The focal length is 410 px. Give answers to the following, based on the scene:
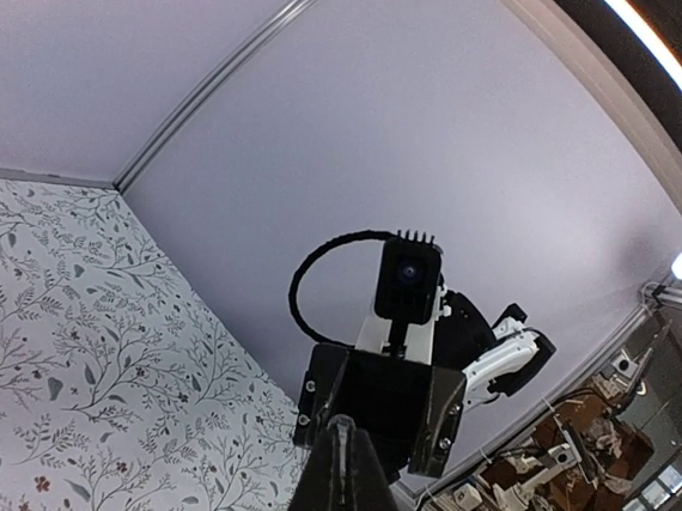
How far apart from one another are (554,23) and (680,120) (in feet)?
3.317

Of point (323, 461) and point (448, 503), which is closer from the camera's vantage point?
point (323, 461)

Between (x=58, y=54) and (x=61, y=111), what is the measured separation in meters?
0.122

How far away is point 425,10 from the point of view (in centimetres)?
77.2

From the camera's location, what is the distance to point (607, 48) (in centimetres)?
184.2

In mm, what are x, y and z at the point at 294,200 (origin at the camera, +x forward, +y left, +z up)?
(831, 95, 113)

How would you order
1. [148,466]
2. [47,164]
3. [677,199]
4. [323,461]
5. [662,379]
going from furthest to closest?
[662,379] → [677,199] → [47,164] → [148,466] → [323,461]

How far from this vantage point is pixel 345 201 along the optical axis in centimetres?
81.9

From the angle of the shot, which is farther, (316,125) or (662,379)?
(662,379)

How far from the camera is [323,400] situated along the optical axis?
196mm

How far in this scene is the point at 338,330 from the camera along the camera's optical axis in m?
0.834

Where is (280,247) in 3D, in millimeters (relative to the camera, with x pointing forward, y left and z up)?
(837, 125, 17)

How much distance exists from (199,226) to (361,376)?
70.6 centimetres

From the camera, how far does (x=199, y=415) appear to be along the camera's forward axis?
1.776 feet

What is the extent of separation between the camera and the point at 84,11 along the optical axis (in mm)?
425

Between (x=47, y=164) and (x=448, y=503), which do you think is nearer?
(x=47, y=164)

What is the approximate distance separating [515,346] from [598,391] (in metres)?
0.493

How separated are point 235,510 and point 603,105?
3.350 ft

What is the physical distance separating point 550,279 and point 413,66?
1.748 ft

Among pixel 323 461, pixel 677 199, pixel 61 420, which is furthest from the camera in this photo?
pixel 677 199

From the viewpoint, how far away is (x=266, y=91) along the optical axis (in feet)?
2.712

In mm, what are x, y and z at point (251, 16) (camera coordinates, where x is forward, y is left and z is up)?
(747, 189, 503)

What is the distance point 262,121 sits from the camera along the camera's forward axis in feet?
2.726
